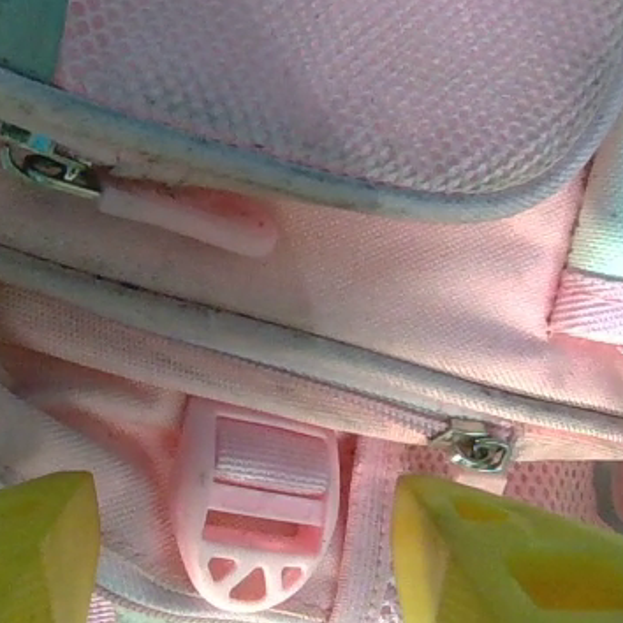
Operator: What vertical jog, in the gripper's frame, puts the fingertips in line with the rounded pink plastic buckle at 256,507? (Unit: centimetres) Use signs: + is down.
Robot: 2.4
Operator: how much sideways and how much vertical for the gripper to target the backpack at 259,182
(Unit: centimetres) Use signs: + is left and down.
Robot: (-0.2, -4.1)
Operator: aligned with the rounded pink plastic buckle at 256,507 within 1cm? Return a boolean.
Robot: false
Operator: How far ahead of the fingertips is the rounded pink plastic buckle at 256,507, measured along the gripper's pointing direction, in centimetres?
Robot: 2.3
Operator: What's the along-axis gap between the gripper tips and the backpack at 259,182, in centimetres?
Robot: 1.6
